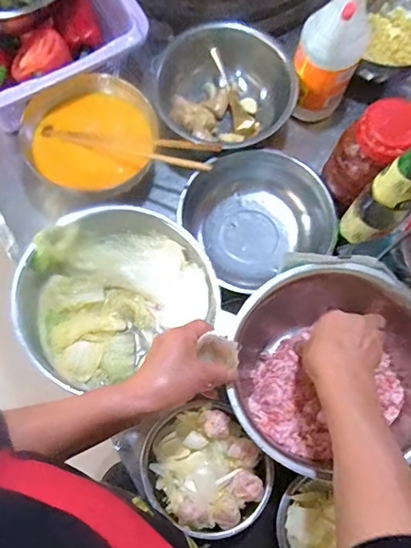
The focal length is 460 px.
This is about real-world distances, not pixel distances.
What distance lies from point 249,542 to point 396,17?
81.8 centimetres

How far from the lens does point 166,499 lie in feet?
1.608

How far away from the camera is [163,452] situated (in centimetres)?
50.5

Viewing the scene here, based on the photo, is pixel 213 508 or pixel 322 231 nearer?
pixel 213 508

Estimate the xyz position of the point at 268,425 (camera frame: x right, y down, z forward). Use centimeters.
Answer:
(7.3, 17.7, 52.0)

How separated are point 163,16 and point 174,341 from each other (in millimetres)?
587

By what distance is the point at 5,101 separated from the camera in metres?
0.641

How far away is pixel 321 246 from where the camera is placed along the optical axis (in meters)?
0.665

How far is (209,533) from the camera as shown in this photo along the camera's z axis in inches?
18.37

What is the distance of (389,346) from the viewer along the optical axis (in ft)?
1.912

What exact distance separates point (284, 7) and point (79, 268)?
1.723 ft

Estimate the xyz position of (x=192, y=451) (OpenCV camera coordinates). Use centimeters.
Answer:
(-1.5, 20.7, 50.8)

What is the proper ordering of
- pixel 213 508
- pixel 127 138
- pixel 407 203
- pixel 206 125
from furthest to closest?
1. pixel 206 125
2. pixel 127 138
3. pixel 407 203
4. pixel 213 508

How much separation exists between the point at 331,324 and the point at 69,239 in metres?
0.349

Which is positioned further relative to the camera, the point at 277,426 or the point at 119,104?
the point at 119,104

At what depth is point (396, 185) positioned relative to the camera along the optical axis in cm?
55.3

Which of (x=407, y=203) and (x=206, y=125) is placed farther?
(x=206, y=125)

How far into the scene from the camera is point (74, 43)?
2.444 ft

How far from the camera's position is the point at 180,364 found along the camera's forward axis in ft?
1.419

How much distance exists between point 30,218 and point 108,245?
0.205 m

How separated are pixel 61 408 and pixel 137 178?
36.8cm

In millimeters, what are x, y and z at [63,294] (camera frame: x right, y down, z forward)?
(-194, 28, 607)

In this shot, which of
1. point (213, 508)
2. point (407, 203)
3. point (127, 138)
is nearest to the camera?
point (213, 508)
